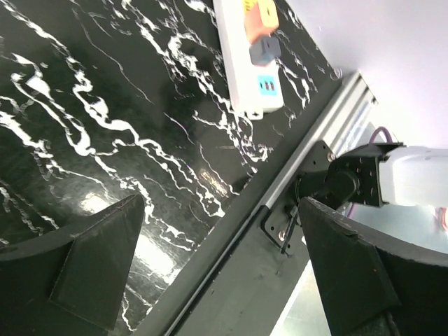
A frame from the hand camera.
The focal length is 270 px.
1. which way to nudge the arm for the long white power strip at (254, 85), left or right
right
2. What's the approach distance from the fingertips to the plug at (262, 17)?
around 0.303m
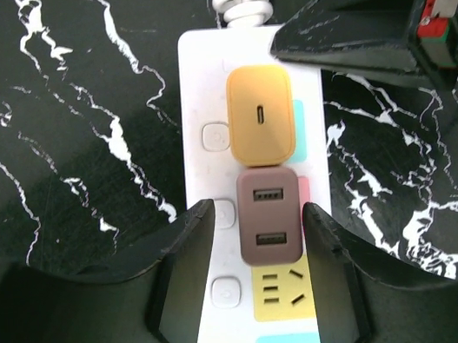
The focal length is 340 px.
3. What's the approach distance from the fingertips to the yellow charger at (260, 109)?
around 0.029m
